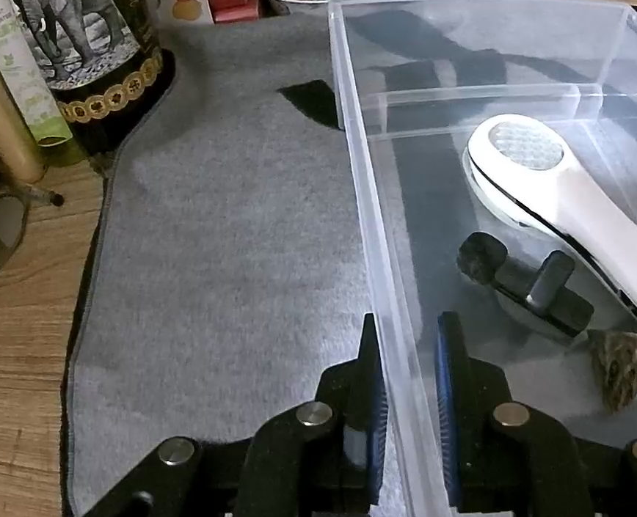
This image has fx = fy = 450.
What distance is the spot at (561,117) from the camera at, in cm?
Around 22.5cm
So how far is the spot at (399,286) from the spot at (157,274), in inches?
Around 4.4in
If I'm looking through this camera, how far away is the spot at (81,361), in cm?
Around 18.5cm
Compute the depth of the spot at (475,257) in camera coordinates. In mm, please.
Around 171mm
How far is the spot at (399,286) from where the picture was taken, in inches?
Around 7.4in
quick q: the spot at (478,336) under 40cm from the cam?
Yes
